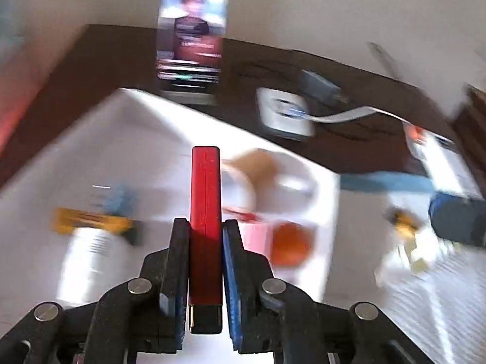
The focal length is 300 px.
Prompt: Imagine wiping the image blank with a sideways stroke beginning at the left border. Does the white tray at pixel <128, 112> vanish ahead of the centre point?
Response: Yes.

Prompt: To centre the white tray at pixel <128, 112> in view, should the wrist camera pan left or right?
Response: Left.

